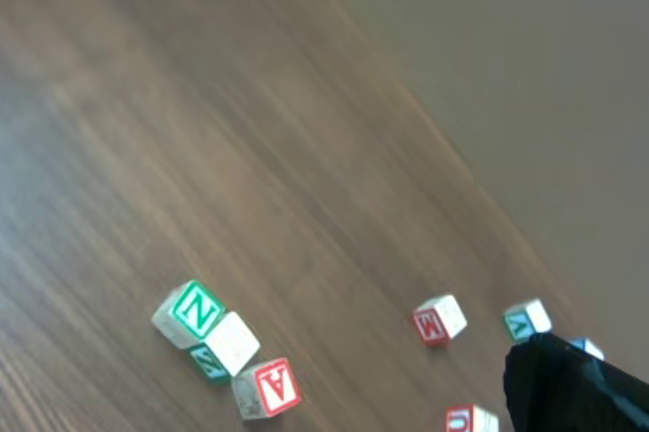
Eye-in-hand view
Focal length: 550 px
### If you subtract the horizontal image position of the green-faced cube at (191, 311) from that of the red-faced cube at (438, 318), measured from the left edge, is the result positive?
yes

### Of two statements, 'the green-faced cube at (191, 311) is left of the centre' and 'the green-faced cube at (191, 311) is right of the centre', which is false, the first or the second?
the second

